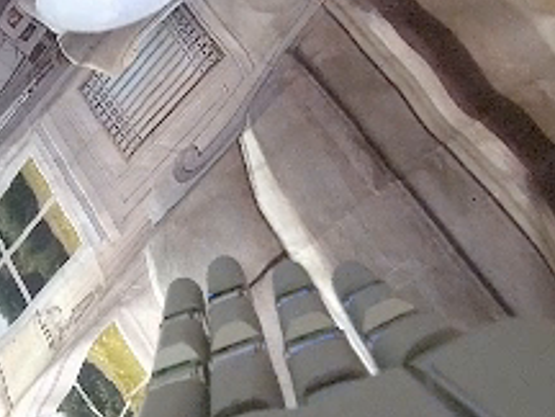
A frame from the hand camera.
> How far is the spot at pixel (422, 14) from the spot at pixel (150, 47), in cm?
Close to 37.1 centimetres.
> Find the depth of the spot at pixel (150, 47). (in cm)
Approximately 80.3 centimetres.
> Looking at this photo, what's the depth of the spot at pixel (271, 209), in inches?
22.9 inches, roughly.
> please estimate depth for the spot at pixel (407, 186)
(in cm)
Maybe 55.3 centimetres.
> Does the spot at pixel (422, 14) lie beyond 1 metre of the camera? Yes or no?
no
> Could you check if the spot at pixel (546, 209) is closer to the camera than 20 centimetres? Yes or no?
no
